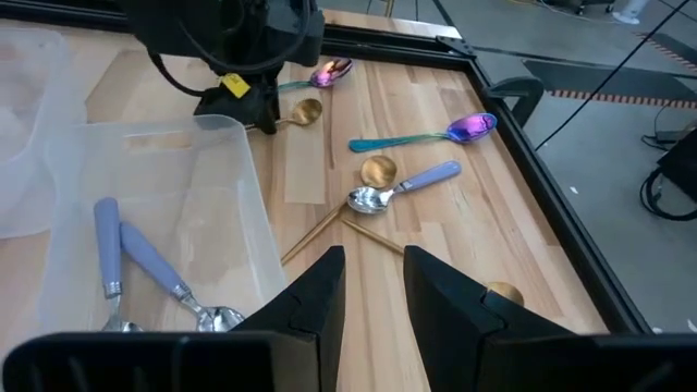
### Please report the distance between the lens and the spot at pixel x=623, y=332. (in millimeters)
306 millimetres

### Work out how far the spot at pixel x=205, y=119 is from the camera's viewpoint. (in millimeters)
297 millimetres

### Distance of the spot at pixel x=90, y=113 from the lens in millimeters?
393 millimetres

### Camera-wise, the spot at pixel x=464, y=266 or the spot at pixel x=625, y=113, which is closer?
the spot at pixel x=464, y=266

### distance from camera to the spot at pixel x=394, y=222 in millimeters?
361 millimetres

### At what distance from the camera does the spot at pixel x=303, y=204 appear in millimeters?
358 millimetres

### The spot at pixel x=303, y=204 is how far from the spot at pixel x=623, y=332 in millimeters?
310 millimetres

